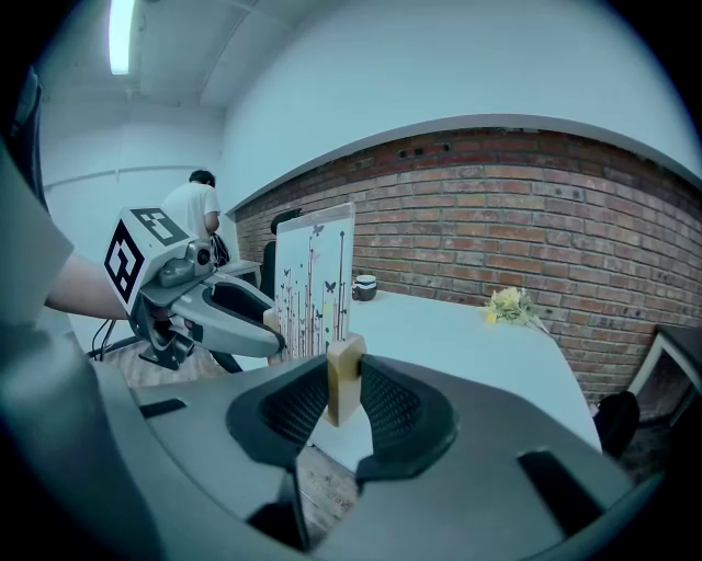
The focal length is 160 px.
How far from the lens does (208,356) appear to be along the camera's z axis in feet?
4.083

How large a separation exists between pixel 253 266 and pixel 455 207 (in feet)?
6.100

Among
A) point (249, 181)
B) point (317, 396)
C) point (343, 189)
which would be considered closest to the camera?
point (317, 396)

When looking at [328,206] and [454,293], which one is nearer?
[454,293]

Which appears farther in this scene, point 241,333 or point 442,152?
point 442,152

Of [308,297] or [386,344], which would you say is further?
[386,344]

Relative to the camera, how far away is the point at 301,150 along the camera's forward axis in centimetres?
84.6

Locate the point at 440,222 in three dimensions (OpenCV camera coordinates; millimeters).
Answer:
(387, -232, 636)

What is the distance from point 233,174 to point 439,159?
217.9 cm

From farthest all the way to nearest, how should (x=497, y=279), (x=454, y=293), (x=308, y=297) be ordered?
1. (x=454, y=293)
2. (x=497, y=279)
3. (x=308, y=297)

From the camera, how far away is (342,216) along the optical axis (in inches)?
3.96

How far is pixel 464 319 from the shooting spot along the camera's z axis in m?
0.457

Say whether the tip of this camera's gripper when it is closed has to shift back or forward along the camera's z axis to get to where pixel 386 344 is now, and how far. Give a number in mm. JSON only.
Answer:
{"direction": "forward", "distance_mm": 278}

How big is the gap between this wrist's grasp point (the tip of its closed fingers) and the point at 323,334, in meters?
0.018

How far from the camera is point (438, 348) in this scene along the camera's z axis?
347 millimetres

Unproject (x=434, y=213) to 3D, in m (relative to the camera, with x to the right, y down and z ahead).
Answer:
(0.368, -0.276, 0.641)

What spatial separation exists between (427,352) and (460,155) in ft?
2.443

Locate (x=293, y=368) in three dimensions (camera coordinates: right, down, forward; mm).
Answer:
(-31, 51, 84)

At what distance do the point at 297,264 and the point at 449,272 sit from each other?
71.5 centimetres

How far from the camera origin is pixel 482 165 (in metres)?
0.474

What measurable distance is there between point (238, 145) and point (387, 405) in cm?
242.5

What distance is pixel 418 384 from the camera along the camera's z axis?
0.222 ft

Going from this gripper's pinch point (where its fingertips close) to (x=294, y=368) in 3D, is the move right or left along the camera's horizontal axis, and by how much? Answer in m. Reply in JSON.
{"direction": "left", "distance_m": 0.024}

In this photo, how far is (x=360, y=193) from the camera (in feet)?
2.742

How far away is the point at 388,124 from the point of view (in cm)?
52.6

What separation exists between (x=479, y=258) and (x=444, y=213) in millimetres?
235

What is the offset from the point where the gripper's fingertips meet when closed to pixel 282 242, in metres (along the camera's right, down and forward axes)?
(-0.049, -0.082, 0.025)
